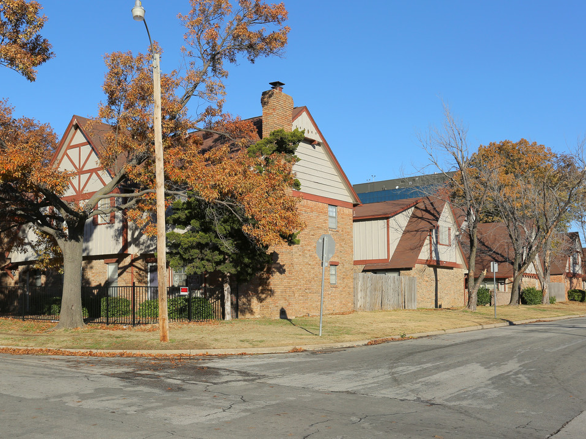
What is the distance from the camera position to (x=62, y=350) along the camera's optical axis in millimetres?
15239

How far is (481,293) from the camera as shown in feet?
134

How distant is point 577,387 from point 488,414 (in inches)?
125

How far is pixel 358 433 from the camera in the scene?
664cm

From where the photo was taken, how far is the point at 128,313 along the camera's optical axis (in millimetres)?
23426

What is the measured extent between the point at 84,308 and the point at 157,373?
17.0 metres

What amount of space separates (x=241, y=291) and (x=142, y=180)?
6.79m

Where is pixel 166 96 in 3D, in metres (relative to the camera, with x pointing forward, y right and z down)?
(21.03, -4.67, -4.58)

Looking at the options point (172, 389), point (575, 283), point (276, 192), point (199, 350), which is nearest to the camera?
point (172, 389)

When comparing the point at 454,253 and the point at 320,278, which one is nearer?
the point at 320,278

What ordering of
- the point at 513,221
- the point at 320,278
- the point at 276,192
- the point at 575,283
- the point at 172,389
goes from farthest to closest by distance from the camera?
the point at 575,283 → the point at 513,221 → the point at 320,278 → the point at 276,192 → the point at 172,389

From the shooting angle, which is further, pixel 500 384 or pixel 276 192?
pixel 276 192

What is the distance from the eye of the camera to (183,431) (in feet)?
21.7

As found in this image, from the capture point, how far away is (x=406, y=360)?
1293 cm

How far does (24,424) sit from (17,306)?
2483cm

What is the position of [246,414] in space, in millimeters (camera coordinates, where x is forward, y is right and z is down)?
(7551, -622, 2599)

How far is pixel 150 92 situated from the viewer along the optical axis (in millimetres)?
20798

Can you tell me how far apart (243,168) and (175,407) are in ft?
41.7

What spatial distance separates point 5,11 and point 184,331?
1186cm

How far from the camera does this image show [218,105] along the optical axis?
78.0 feet

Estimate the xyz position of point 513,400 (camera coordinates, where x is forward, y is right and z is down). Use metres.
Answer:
(8.71, 3.40, 2.81)

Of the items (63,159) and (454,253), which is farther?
(454,253)

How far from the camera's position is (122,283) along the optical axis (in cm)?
2840
